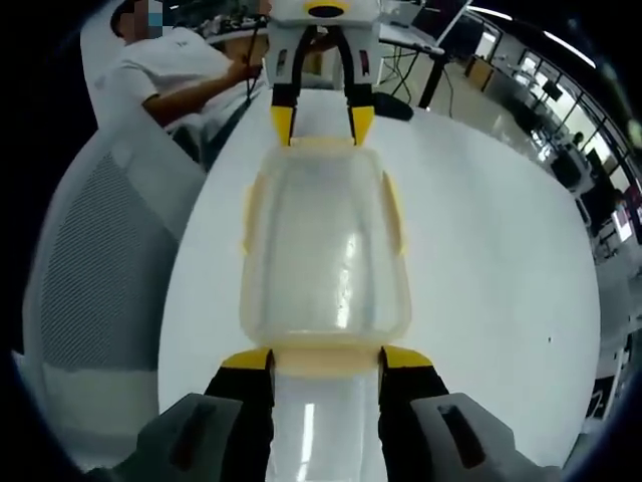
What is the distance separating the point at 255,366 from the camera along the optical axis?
0.085 metres

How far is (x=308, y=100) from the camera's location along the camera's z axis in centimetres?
35.0

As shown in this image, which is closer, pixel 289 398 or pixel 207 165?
pixel 289 398

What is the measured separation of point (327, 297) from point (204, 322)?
5.42 inches

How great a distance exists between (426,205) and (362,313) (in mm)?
182

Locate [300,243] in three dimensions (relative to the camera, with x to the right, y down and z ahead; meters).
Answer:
(-0.021, -0.004, 0.185)

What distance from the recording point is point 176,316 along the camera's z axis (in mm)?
189

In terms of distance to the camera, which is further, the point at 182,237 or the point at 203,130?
the point at 203,130

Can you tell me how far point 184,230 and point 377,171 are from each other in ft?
0.850

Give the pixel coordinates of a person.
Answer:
(181, 71)

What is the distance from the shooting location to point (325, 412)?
16.5cm

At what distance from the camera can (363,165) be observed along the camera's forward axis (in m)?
0.227

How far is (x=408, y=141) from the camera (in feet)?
1.041

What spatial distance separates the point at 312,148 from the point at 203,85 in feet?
1.910

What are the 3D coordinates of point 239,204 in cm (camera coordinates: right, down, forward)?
(-10.6, -5.4, 24.7)

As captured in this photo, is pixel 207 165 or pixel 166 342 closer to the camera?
pixel 166 342

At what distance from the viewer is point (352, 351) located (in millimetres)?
113

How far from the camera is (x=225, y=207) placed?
0.245 m
